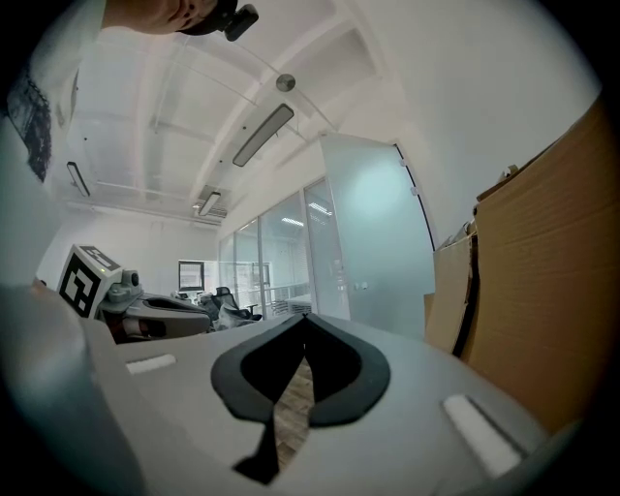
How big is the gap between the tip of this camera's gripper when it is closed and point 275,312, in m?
2.21

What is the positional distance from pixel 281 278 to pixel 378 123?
234.3 cm

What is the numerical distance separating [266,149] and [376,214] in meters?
2.71

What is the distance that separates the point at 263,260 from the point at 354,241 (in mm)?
1824

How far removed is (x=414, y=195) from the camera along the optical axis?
110.4cm

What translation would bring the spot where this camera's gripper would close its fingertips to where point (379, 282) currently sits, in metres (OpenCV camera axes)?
(0.441, 0.201, 0.732)

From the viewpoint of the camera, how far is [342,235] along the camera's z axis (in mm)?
857

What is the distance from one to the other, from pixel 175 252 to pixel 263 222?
2.89 m

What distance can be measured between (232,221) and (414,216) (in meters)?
3.52

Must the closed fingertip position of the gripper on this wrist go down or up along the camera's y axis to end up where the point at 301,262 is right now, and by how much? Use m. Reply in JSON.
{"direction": "down", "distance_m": 0.205}

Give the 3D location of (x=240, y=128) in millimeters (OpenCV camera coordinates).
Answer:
(-1197, -1974, 2026)

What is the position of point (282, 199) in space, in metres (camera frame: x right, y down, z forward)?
(-0.420, -0.661, 2.196)

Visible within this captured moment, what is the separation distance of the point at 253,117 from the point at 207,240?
11.088 feet

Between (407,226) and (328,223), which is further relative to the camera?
(328,223)

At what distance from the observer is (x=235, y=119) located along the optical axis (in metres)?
1.65

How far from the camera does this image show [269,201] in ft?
7.89

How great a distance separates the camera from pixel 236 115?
5.300 ft

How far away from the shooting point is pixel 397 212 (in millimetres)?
1011

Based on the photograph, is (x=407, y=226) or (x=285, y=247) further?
(x=285, y=247)

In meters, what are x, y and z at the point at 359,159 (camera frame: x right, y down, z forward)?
(0.410, -0.669, 1.062)

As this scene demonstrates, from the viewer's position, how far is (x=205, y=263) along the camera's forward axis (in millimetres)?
3584

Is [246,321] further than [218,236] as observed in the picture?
No

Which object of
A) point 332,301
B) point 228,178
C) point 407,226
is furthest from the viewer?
point 228,178

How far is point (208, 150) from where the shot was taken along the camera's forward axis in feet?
7.36

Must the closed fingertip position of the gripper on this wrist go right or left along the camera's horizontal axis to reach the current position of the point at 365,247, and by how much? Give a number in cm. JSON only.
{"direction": "right", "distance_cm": 35.7}

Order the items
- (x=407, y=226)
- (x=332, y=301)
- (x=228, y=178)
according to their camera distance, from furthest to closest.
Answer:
1. (x=228, y=178)
2. (x=332, y=301)
3. (x=407, y=226)

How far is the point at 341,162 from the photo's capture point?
39.67 inches
